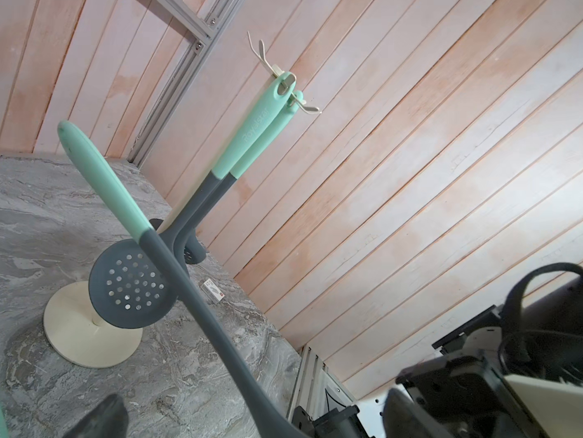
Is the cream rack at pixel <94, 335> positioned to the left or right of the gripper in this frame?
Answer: left
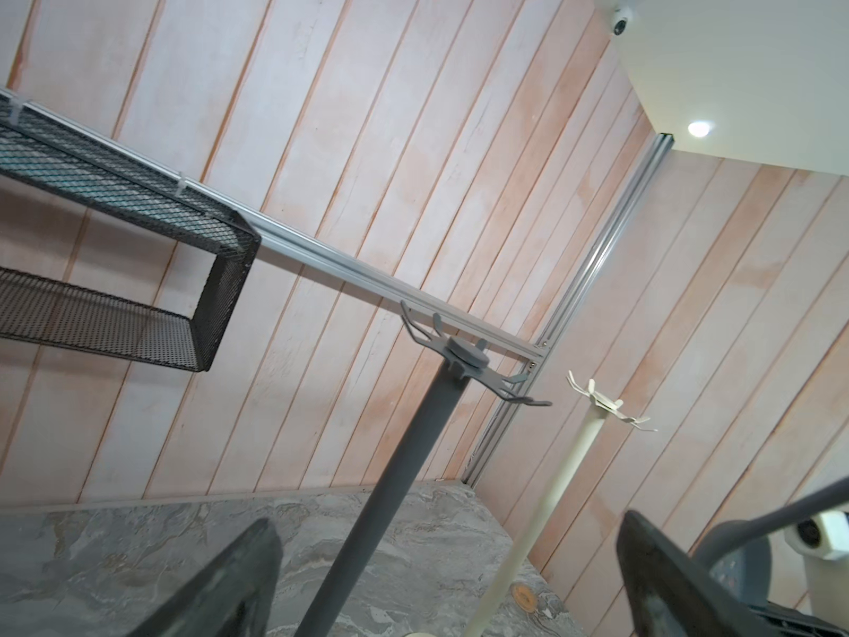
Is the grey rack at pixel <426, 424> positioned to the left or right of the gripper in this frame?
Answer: left
